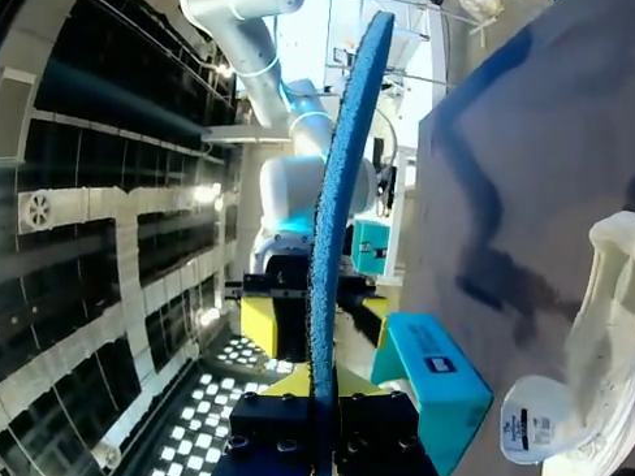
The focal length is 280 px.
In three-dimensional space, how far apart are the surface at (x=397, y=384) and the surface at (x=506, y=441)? 56 cm
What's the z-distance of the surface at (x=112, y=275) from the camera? 375 cm
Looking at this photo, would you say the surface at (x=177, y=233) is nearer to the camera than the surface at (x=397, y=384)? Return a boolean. false
